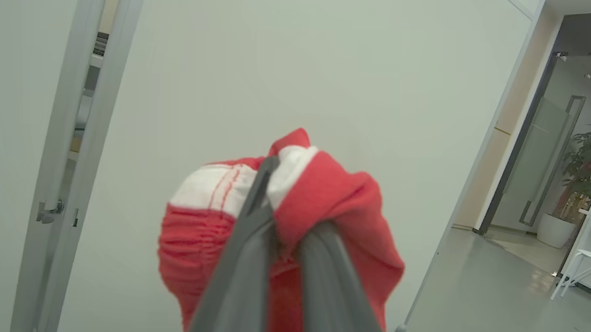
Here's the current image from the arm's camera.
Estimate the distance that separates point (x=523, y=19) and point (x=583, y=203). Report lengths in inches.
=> Just about 173.8 in.
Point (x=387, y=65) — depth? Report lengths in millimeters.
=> 748 mm or so.
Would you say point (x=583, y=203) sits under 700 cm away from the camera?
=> yes
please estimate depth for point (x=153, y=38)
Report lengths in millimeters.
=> Estimated at 517 mm.
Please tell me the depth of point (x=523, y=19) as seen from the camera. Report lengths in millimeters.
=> Somewhere near 907 mm.
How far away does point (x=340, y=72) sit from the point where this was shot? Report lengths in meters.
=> It's 0.700 m away.
